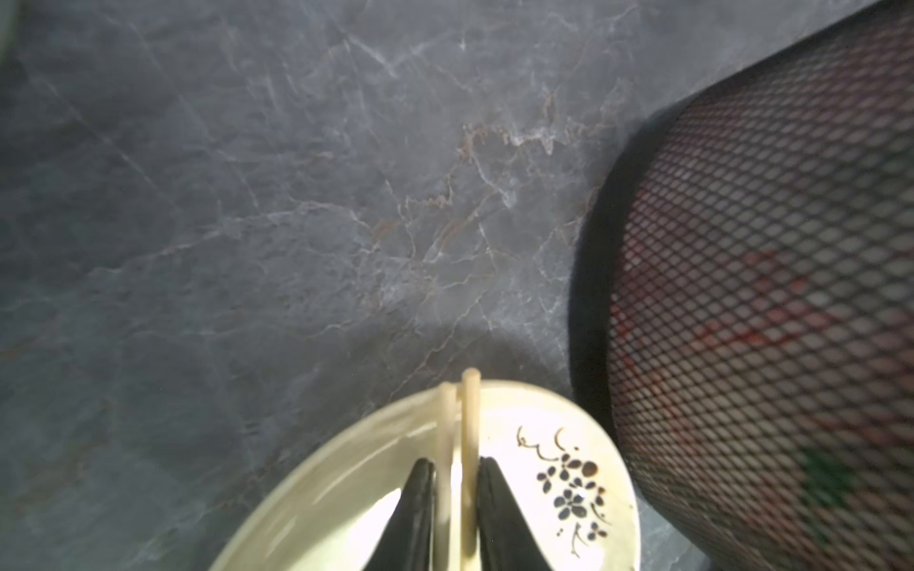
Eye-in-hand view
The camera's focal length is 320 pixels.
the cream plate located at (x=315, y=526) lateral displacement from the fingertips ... Left: 3.8 cm.
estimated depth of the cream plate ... 8.7 cm.
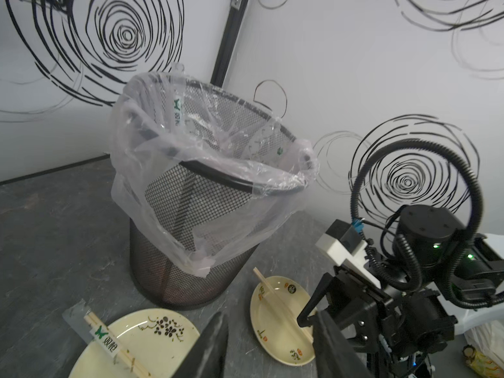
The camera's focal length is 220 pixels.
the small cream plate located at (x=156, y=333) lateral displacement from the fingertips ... Left: 16.3 cm.
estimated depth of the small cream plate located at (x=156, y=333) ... 31.2 cm.
